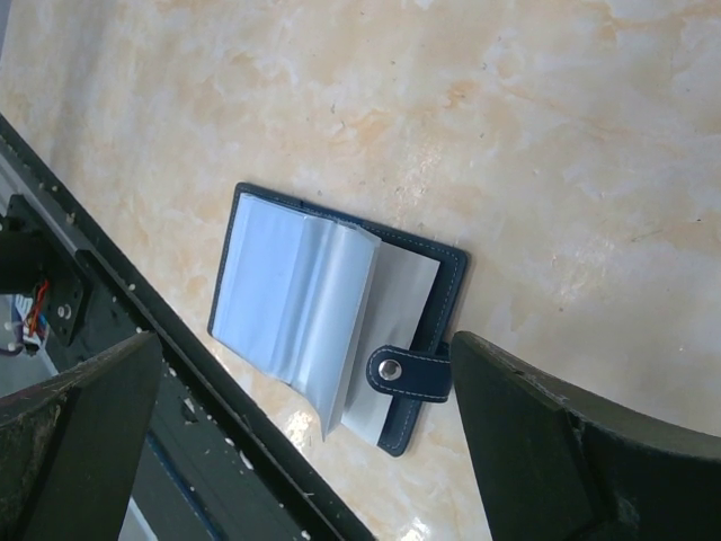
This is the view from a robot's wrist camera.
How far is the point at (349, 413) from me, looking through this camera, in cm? 24.7
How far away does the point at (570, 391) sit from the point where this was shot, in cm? 10.0
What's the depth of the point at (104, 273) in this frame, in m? 0.415
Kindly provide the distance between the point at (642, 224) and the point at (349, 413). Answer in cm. 15.3
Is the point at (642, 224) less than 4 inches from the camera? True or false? false
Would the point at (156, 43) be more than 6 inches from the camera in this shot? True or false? true
